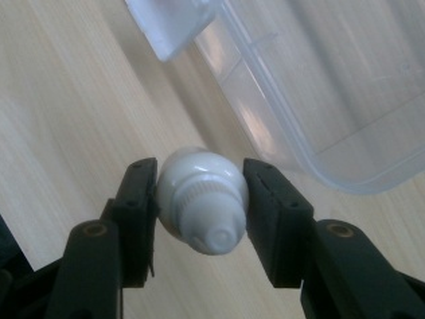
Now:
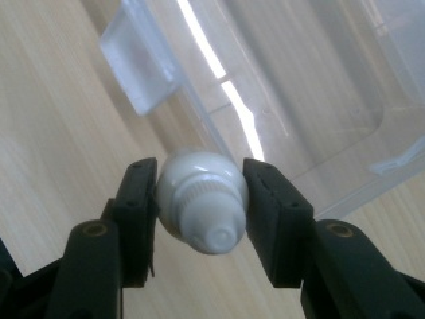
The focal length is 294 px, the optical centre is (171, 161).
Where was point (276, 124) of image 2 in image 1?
[313, 82]
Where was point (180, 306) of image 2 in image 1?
[204, 290]
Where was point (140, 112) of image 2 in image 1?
[161, 57]
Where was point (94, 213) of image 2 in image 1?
[106, 184]
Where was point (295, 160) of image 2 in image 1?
[335, 124]
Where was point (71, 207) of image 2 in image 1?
[80, 178]
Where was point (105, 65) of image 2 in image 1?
[118, 14]
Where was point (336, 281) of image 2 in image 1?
on the gripper
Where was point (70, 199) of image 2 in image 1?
[78, 169]
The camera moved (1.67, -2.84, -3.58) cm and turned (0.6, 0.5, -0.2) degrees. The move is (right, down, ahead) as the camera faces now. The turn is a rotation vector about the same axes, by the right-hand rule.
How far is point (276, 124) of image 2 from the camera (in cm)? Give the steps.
Match in image 1: (313, 82)
Lens distortion: small
With the camera's turn undone = (313, 82) rotated by (-0.6, -0.5, 0.2) degrees = (310, 86)
Shift in y = 86 - 124 = -38 px
Pixels from centre = 86 - 161 = -75 px
Depth = (focal length * move down - pixels from centre * move ahead) / shift = (294 * (-2.84) - (-75) * (-3.58)) / (-38) = (-834.96 - 268.5) / (-38) = -1103.46 / (-38) = 29.0 cm
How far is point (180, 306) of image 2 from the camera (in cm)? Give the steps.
Match in image 1: (204, 290)
Lens distortion: small
With the camera's turn undone = (204, 290) rotated by (-0.6, -0.5, 0.2) degrees = (201, 294)
Shift in x = 201 - 180 = 21 px
Pixels from centre = 201 - 171 = 30 px
Depth = (focal length * move right - pixels from centre * move ahead) / shift = (294 * 1.67 - 30 * (-3.58)) / 21 = (490.98 - (-107.4)) / 21 = 598.38 / 21 = 28.5 cm
